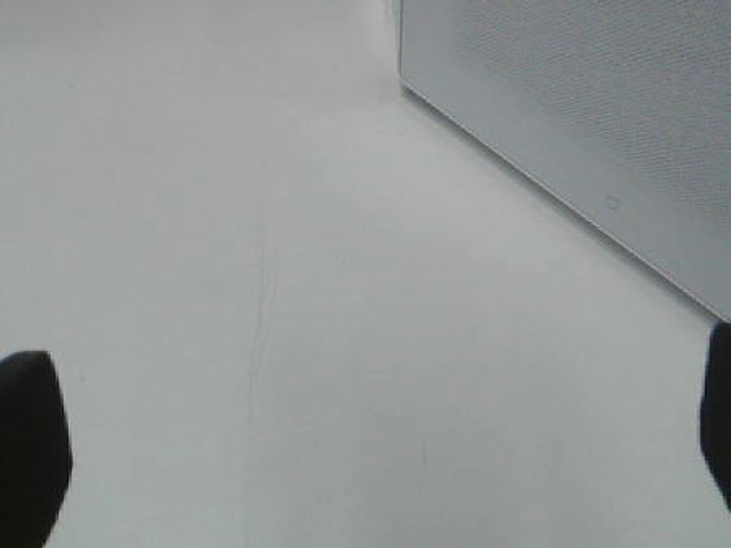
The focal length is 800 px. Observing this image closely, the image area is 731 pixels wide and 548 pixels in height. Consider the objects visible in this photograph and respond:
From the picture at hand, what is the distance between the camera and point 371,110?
53.2 centimetres

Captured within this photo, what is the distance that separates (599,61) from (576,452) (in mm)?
189

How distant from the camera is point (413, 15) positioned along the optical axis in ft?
1.60

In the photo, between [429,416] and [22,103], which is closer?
[429,416]

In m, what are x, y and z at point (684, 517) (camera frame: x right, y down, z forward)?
(0.141, 0.107, 0.366)

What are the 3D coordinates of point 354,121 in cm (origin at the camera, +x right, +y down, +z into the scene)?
(-0.7, -10.1, 52.6)

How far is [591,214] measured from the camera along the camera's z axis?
1.500 feet

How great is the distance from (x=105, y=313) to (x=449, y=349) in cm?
18.4

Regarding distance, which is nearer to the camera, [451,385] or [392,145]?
[451,385]

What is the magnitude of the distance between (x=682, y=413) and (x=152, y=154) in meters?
0.34

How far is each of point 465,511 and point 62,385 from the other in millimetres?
207

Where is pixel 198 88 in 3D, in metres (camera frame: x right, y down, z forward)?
(-0.115, -0.128, 0.550)

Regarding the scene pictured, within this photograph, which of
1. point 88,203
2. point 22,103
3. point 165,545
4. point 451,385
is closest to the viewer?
point 165,545

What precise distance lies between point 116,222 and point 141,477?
160 mm

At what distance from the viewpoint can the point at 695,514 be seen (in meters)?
0.37

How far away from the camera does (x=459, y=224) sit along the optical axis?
0.47 m

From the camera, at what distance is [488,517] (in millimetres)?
369

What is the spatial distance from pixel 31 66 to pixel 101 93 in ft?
0.21

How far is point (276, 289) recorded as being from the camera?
447 mm

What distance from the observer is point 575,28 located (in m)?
0.39

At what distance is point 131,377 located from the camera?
0.42m

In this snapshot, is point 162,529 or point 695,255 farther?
point 695,255

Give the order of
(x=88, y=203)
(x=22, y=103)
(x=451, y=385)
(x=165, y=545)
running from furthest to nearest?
(x=22, y=103) > (x=88, y=203) > (x=451, y=385) > (x=165, y=545)
